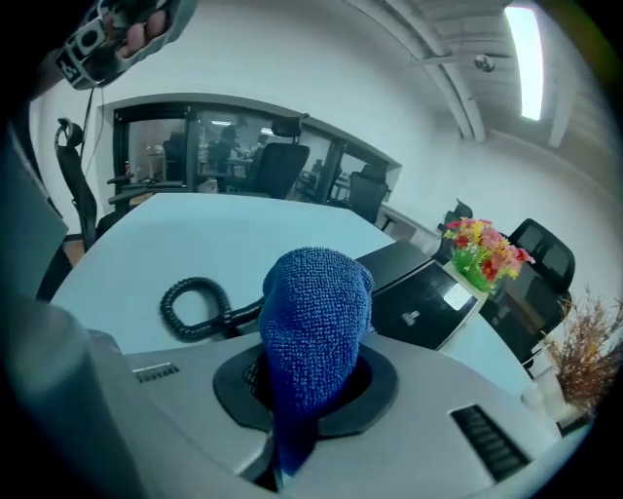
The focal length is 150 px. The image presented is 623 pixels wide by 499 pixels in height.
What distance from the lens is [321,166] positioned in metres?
2.100

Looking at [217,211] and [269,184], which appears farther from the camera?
[269,184]

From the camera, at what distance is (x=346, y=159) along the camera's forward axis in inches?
85.05

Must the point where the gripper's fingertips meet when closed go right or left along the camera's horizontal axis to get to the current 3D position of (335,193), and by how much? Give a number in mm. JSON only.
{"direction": "right", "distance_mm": 440}

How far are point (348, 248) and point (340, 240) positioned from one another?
0.127 ft

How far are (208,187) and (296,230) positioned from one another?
6.211 ft

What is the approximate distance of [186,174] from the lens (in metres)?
1.355

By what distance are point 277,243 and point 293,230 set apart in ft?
0.285

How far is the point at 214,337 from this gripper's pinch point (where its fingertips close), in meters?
0.101

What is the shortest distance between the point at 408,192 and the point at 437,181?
64.8 cm

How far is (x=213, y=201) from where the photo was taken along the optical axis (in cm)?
42.5

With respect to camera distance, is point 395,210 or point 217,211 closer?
point 217,211

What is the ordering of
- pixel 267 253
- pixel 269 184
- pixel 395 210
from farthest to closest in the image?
pixel 395 210, pixel 269 184, pixel 267 253

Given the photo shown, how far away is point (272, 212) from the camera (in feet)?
1.493

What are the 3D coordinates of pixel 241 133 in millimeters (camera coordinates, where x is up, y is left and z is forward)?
(1364, 804, 1396)

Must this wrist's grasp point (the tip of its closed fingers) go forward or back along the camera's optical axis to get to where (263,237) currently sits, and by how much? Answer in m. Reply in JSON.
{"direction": "forward", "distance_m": 0.212}

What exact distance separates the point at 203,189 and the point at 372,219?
2.377 metres

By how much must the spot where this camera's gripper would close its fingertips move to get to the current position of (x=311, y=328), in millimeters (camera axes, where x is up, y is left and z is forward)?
(16, -8, -44)

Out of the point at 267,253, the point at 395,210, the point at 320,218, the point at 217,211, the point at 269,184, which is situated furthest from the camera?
the point at 395,210

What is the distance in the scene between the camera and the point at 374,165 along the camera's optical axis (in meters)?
2.371

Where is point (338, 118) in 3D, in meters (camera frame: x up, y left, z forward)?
(1.493, -0.322, 1.362)

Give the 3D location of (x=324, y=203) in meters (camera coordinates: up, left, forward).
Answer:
(0.753, -0.239, 2.384)

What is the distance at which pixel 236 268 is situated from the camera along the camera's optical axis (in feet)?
0.714

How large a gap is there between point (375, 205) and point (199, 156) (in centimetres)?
242.1

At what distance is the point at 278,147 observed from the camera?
100.9 centimetres

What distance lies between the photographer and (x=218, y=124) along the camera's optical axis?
1.222 m
